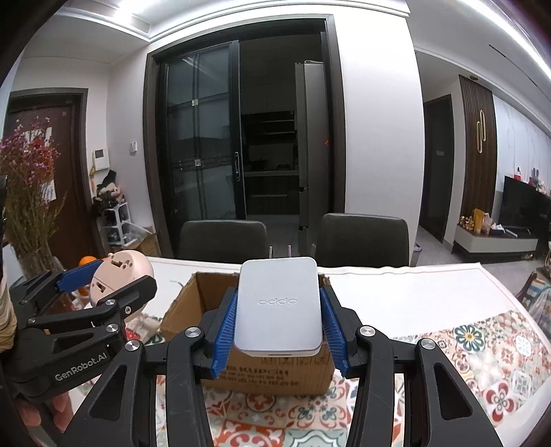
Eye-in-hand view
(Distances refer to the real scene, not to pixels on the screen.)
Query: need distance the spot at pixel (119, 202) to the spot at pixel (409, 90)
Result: about 2.44 metres
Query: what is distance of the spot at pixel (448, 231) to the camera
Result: about 2.14 metres
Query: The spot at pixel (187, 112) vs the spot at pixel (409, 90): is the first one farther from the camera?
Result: yes
